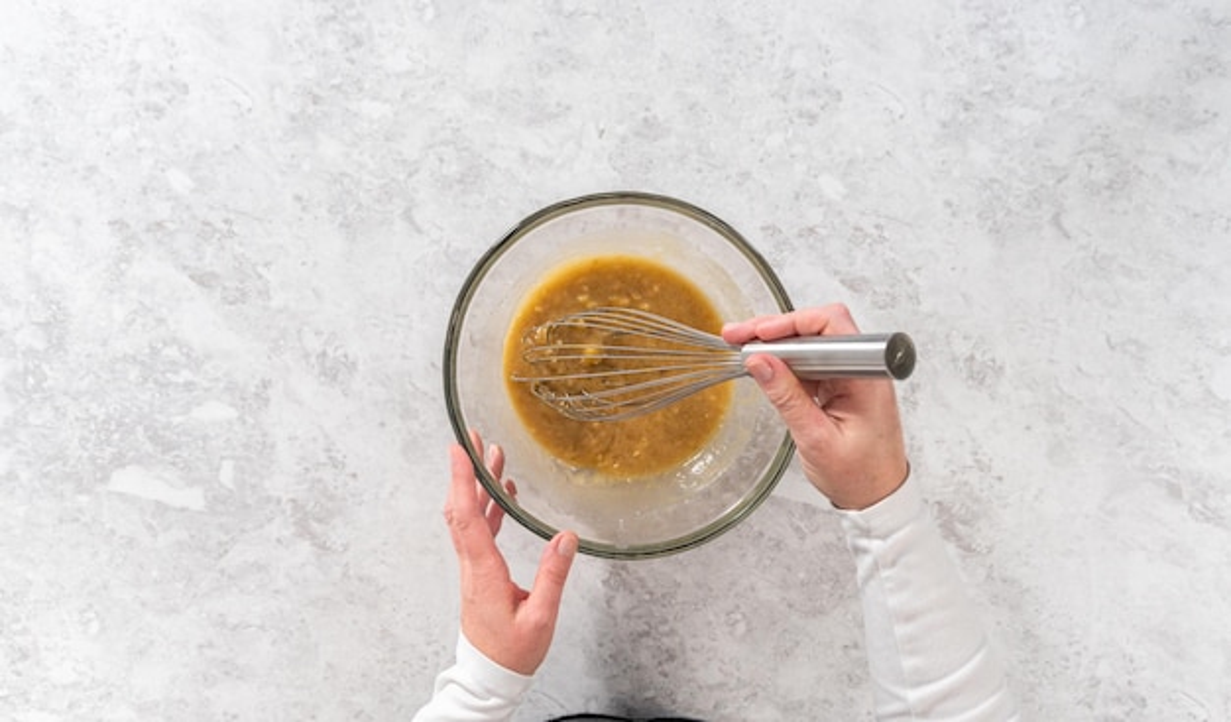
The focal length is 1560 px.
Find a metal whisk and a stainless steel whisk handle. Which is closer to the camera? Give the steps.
Metal whisk: at (675, 362), depth ≈ 105.5 cm
Stainless steel whisk handle: at (840, 355), depth ≈ 87.5 cm
Depths: 87.5 < 105.5
Closer to the camera: stainless steel whisk handle
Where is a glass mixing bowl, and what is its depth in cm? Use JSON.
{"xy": [563, 484], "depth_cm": 109.5}
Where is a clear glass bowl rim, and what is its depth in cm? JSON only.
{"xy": [455, 392], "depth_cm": 106.5}
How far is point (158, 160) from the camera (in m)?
1.176
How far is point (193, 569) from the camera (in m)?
1.178
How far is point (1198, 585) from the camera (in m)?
1.172
